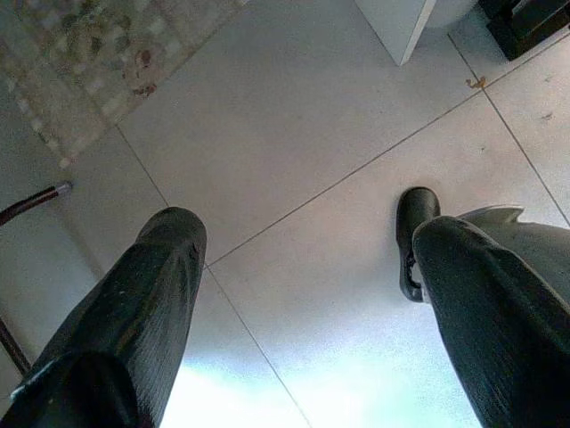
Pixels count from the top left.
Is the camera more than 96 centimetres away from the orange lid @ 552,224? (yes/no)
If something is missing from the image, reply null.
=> null
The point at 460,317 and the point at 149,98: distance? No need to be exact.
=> 73 centimetres
